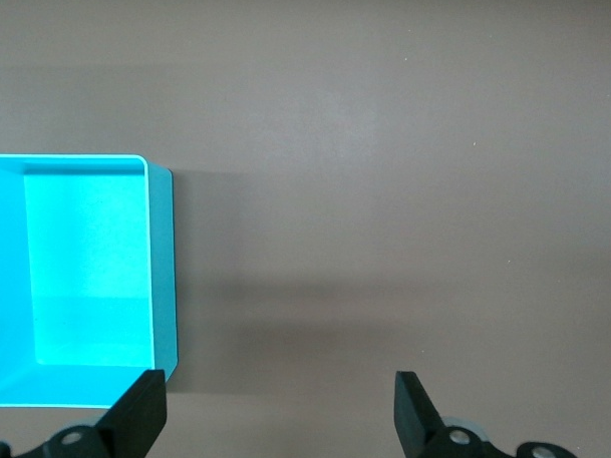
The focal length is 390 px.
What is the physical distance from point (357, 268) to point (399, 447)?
0.290 meters

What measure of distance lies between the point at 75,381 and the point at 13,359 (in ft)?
0.313

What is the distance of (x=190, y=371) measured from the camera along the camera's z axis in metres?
0.593

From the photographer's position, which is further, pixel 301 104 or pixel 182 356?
pixel 182 356

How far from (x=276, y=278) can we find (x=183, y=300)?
0.476 ft

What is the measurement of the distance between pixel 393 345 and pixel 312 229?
212 mm

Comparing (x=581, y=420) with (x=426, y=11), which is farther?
(x=581, y=420)

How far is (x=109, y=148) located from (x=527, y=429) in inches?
29.61

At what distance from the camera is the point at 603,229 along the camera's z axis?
54.9 centimetres

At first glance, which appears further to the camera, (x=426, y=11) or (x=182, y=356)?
(x=182, y=356)

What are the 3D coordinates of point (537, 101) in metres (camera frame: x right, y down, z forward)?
(0.322, -0.177, 0.536)

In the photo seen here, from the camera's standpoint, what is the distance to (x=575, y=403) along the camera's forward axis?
575 mm

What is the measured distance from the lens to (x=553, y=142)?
1.773 ft

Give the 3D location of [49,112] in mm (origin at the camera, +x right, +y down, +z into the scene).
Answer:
(-371, -169, 562)

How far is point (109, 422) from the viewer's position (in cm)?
11.4

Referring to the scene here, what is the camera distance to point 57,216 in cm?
57.7

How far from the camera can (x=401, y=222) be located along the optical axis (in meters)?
0.559

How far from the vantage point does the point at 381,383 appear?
1.914 feet

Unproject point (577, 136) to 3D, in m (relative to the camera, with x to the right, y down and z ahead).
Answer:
(0.380, -0.129, 0.538)

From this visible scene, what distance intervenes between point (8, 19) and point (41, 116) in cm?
13.8

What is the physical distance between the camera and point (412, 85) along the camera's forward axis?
1.772 ft
